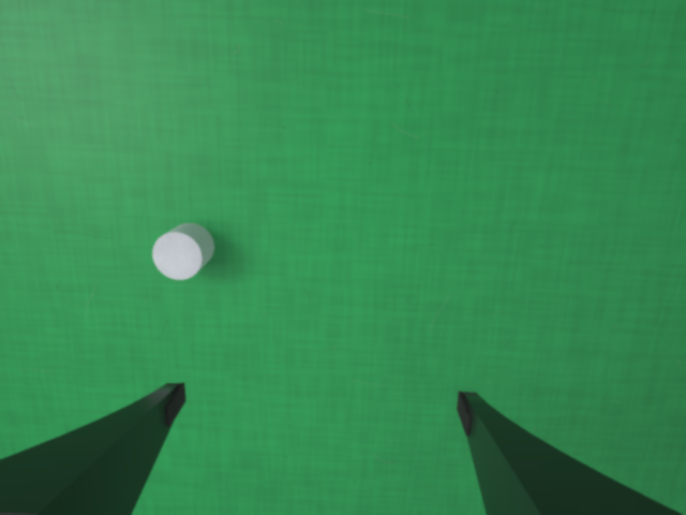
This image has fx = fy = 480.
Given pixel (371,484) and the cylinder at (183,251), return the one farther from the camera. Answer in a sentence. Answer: Between pixel (371,484) and the cylinder at (183,251), the object deeper in the scene is pixel (371,484).
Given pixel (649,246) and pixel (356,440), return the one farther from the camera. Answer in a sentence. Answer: Between pixel (649,246) and pixel (356,440), the object deeper in the scene is pixel (356,440).
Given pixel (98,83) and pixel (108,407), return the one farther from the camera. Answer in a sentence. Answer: Between pixel (98,83) and pixel (108,407), the object deeper in the scene is pixel (108,407).
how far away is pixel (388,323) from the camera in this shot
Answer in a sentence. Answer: The depth of pixel (388,323) is 11.3 inches.
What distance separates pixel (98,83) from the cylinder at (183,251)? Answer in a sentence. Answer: Between pixel (98,83) and the cylinder at (183,251), the distance is 3.9 inches.
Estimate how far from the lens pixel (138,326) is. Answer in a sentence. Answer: The z-distance from the camera to pixel (138,326) is 11.5 inches.
